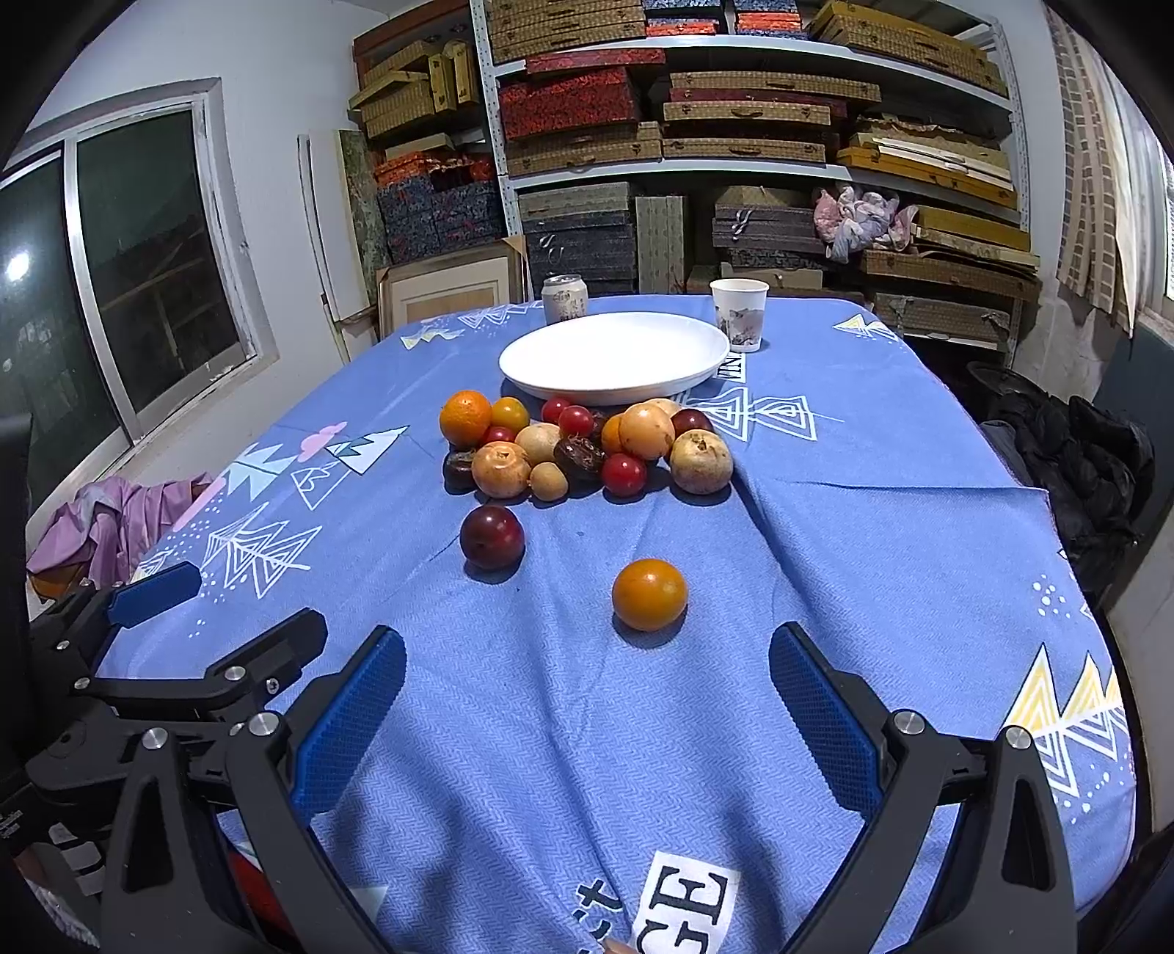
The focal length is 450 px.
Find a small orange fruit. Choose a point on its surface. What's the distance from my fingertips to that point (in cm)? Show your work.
Where the fingertips would meet: at (594, 625), depth ≈ 12.9 cm
Small orange fruit: at (648, 594), depth ≈ 22.7 cm
Ahead = object depth - fingertip depth = 22.7 - 12.9 = 9.8 cm
Right of the fingertips ≈ 2.8 cm
Down from the fingertips ≈ 1.1 cm
Total distance = √(ahead² + right² + down²) = √(9.8² + 2.8² + 1.1²) = 10.3 cm
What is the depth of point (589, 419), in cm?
36.7
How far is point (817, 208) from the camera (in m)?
1.082
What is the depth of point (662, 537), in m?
0.288
